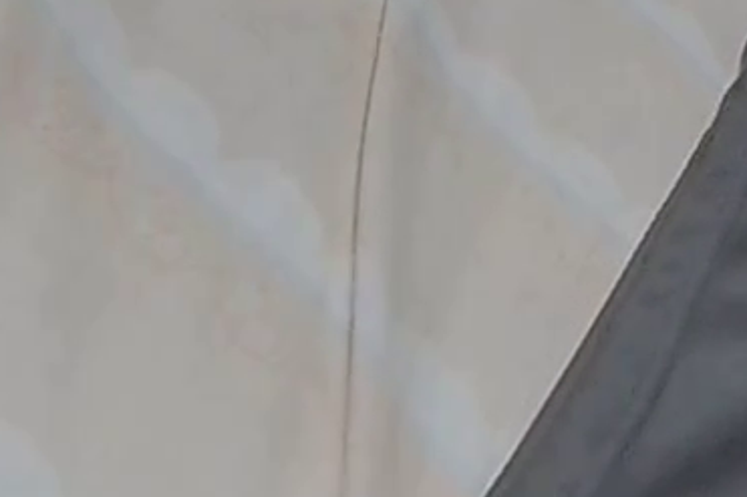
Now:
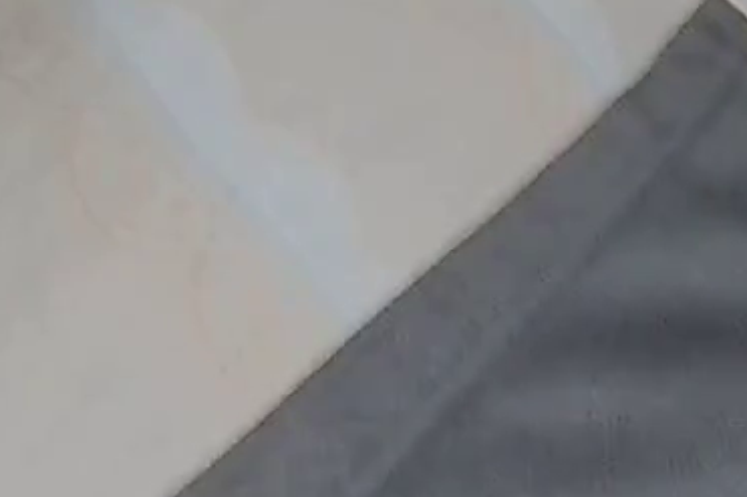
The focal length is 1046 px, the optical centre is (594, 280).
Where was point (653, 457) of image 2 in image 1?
out of view
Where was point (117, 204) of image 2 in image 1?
[498, 191]
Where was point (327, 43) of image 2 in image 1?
[570, 77]
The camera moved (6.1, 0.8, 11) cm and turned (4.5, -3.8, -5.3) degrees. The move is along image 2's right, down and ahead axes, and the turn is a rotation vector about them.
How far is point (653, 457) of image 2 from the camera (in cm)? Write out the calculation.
Same point in image 1: out of view, so can't triangulate
Estimated depth ≈ 15.9 cm
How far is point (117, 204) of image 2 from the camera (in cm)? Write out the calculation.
Same point in image 1: (498, 191)
Lens distortion: too large to triangulate
Estimated depth ≈ 13.8 cm
